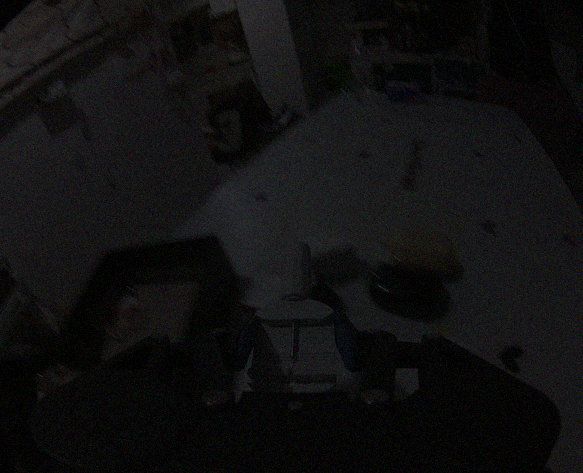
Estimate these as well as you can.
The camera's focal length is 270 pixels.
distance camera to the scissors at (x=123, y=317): 302 millimetres.
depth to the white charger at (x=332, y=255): 272 millimetres.
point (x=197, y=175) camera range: 1309 millimetres.
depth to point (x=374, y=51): 1486 millimetres.
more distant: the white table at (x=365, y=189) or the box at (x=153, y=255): The white table.
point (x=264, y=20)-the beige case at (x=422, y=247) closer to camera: The beige case at (x=422, y=247).
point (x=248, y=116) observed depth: 1428 millimetres.
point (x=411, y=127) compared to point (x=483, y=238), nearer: Point (x=483, y=238).
